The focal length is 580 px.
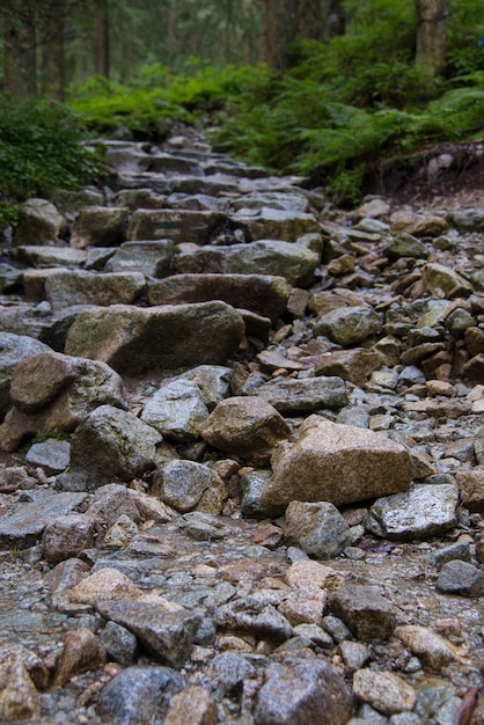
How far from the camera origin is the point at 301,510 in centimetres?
262

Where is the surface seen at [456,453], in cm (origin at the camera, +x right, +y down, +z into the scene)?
(120, 51, 324)

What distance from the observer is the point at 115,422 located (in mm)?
3219

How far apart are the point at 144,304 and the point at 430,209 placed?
13.2ft

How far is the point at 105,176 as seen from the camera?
28.8ft

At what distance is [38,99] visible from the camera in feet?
30.7

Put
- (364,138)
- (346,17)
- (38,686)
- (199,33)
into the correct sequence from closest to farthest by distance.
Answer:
1. (38,686)
2. (364,138)
3. (346,17)
4. (199,33)

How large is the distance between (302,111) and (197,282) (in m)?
6.49

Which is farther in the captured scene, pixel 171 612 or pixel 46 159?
pixel 46 159

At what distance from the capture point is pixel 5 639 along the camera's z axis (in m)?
1.81

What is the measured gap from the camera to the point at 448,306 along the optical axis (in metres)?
4.76

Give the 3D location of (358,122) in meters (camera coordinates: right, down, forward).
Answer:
(1.63, -3.36, 8.14)

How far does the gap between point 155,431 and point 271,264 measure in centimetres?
282

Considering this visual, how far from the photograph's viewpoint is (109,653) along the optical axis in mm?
1754

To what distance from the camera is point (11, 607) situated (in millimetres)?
2062

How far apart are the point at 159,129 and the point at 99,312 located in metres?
9.84

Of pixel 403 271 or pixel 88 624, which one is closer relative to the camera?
pixel 88 624

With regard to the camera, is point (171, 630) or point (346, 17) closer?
point (171, 630)

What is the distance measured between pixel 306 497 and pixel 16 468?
5.63ft

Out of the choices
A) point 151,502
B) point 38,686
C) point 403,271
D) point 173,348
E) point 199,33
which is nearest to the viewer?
point 38,686

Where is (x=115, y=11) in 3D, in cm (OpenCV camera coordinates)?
(-426, -1180, 1952)

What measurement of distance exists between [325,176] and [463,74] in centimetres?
267

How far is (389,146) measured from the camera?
26.3 feet
